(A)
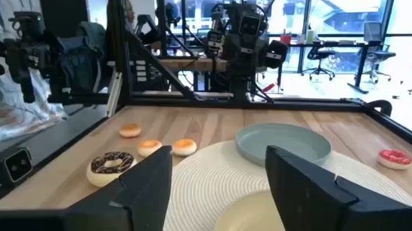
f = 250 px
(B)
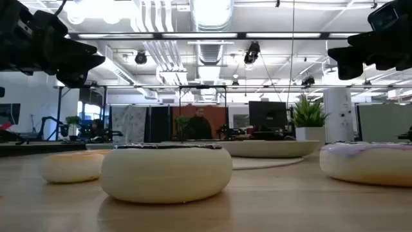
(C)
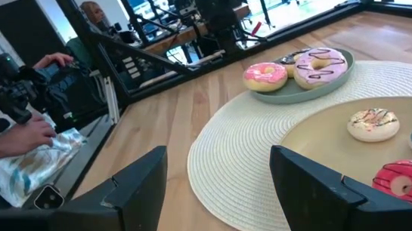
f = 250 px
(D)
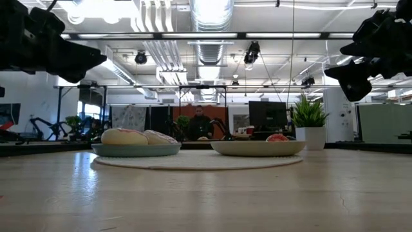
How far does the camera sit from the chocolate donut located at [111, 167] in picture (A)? 39.1 cm
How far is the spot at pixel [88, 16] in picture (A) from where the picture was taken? 323.2 cm
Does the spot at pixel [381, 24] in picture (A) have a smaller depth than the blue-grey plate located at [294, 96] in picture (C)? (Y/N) N
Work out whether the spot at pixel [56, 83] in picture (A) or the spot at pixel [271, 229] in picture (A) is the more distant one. the spot at pixel [56, 83] in picture (A)
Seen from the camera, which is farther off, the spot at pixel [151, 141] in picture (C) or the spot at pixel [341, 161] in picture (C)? the spot at pixel [151, 141] in picture (C)
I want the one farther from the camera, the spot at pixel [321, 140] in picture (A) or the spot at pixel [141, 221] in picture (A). the spot at pixel [321, 140] in picture (A)
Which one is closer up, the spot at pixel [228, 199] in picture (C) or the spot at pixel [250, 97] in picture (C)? the spot at pixel [228, 199] in picture (C)
